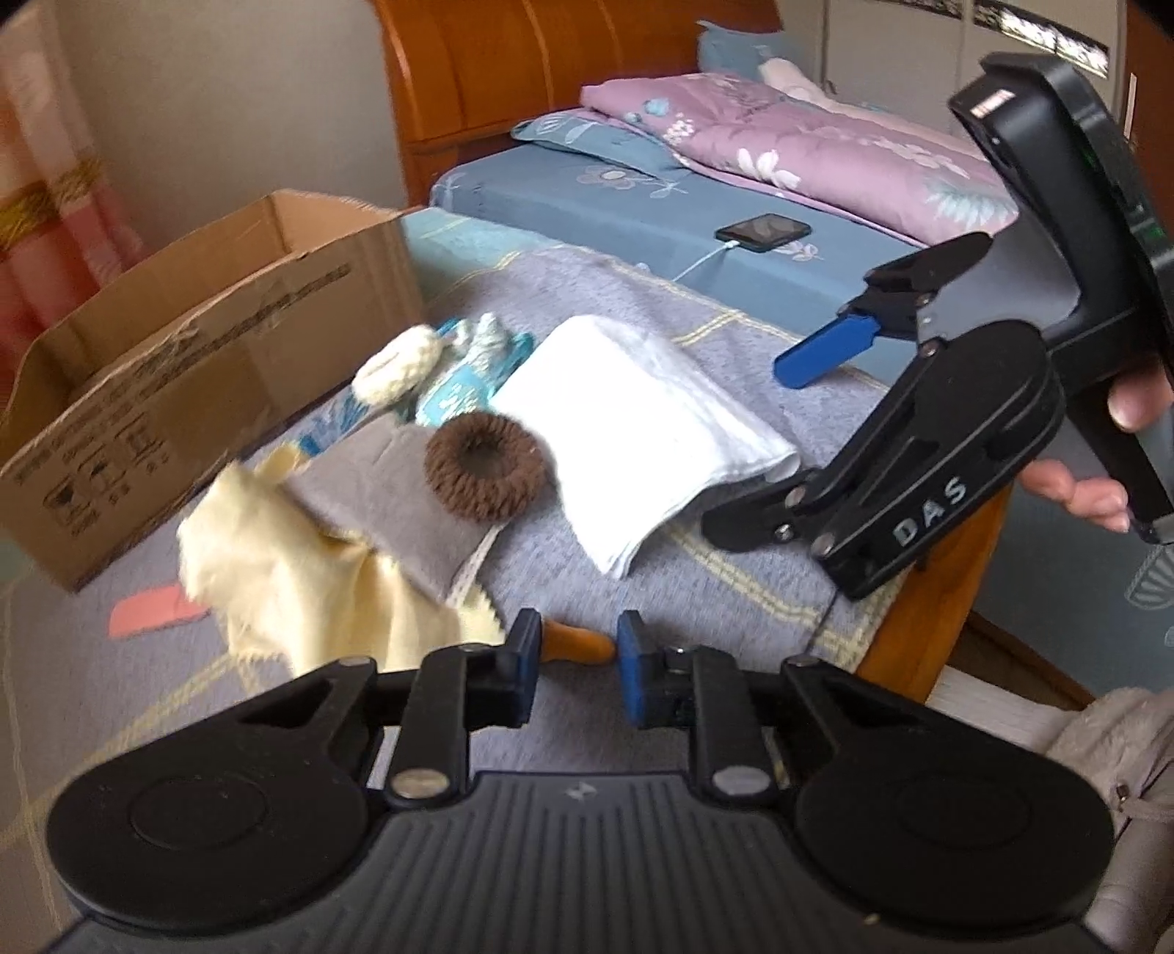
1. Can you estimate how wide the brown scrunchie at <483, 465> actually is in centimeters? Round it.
4 cm.
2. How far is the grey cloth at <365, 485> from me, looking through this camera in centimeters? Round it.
18 cm.
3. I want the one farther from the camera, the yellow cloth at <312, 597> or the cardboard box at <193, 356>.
The cardboard box.
